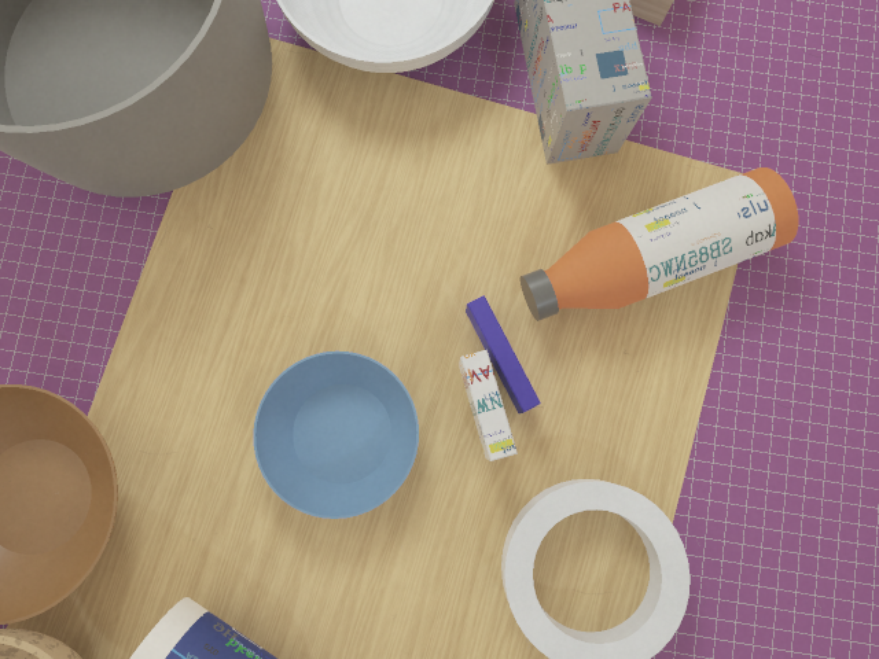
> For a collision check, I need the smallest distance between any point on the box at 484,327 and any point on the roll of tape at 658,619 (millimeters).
50 mm
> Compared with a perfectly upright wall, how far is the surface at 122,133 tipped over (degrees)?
1 degree
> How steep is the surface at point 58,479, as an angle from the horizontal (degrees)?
0 degrees
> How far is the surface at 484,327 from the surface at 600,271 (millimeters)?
77 mm
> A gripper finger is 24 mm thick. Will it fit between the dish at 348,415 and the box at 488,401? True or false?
True
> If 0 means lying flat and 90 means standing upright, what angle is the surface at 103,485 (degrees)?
44 degrees
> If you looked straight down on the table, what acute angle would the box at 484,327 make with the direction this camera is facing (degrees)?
25 degrees
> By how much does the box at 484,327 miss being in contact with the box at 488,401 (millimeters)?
4 mm
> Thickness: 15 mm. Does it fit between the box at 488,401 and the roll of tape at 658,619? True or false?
True
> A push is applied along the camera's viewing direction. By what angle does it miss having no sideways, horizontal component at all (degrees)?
9 degrees
